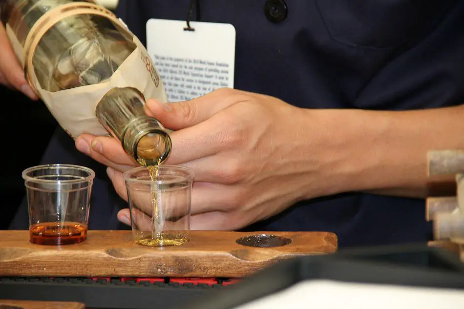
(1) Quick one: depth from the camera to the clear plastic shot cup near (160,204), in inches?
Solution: Approx. 25.2 inches.
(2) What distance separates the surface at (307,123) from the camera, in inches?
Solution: Approx. 28.7 inches.
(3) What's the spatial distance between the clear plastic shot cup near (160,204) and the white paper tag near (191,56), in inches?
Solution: Approx. 8.2 inches.
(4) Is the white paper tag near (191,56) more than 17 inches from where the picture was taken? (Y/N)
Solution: Y.
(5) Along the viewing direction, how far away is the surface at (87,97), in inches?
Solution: Approx. 26.8 inches.
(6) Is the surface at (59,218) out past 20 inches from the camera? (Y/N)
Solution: Y.
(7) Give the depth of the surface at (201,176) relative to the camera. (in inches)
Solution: Approx. 27.9 inches.
